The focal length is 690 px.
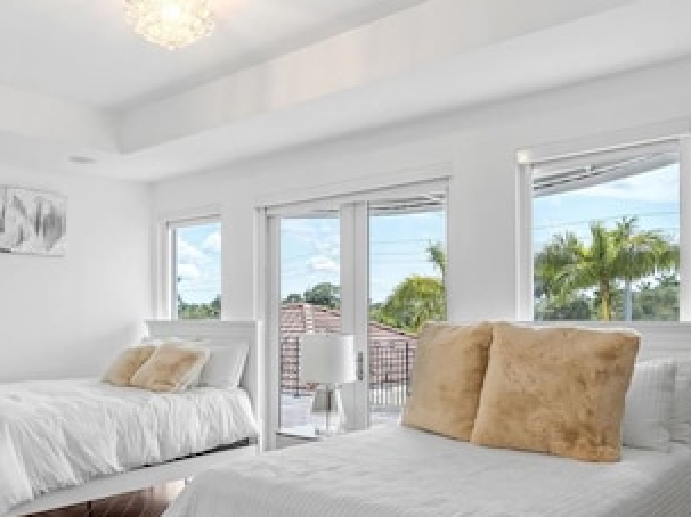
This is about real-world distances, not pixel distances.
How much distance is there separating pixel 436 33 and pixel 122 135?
8.23 feet

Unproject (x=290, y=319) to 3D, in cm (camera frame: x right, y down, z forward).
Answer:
(-38, 44, 477)

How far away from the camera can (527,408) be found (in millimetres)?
2477

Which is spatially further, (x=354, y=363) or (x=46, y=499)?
(x=354, y=363)

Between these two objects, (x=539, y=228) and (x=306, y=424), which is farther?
(x=306, y=424)

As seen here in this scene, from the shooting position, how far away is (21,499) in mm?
3162

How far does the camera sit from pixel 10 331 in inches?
189

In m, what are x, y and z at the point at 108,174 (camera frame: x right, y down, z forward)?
(-1.82, -0.63, 5.33)

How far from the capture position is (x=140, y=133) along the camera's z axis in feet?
14.9

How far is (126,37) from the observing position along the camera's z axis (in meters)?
3.43

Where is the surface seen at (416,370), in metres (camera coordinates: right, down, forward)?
(0.32, 0.51, 3.07)

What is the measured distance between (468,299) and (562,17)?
5.08 ft

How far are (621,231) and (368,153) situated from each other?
1578mm

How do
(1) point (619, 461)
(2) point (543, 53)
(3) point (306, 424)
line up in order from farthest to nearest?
(3) point (306, 424) > (2) point (543, 53) > (1) point (619, 461)

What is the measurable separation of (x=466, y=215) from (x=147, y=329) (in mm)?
3043

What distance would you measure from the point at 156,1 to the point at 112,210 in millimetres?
3121

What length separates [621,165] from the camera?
3348 mm

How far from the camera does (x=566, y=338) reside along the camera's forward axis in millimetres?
2621

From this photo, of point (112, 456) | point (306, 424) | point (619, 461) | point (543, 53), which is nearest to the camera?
point (619, 461)

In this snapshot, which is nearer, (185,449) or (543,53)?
(543,53)

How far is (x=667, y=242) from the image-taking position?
125 inches

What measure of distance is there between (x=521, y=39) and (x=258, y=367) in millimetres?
2877

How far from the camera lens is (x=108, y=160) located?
485cm
